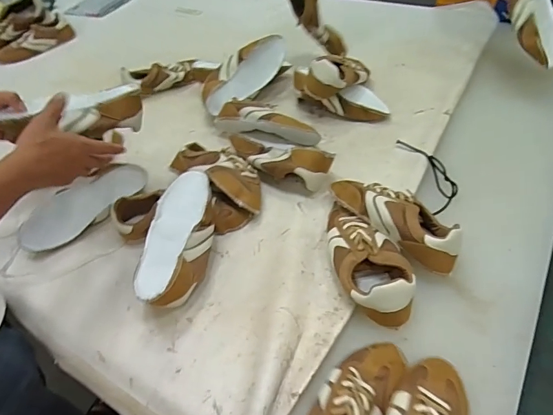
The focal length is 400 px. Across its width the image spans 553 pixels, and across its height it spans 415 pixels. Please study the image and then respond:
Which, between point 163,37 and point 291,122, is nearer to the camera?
point 291,122

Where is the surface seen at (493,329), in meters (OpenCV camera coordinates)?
(0.300, 0.168, 0.556)

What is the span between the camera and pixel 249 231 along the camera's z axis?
29.02 inches

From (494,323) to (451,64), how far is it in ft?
2.291

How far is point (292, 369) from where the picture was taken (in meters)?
0.552

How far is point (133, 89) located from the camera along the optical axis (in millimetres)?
711

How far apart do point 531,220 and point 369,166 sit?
0.291 meters

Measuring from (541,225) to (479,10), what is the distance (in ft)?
2.637

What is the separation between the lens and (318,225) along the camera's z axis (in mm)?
721

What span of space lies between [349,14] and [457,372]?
949 mm

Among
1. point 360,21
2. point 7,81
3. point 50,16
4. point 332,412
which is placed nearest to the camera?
point 332,412

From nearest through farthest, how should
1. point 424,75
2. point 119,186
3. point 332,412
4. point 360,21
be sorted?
1. point 332,412
2. point 119,186
3. point 424,75
4. point 360,21

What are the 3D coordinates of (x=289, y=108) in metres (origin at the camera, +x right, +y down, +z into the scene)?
(0.032, -0.239, 0.976)

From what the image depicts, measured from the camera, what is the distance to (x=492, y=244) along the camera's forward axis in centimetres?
62.7

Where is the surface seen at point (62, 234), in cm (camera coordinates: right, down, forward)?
(-39.6, 5.1, 74.7)

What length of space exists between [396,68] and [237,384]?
0.850m

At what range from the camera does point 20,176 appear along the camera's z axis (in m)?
0.498

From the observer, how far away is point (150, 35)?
4.651 ft

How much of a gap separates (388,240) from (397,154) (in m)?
0.251

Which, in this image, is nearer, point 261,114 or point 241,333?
point 241,333

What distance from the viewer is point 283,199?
77.6 cm

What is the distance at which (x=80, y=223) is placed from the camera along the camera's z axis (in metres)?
0.765

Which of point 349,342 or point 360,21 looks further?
point 360,21
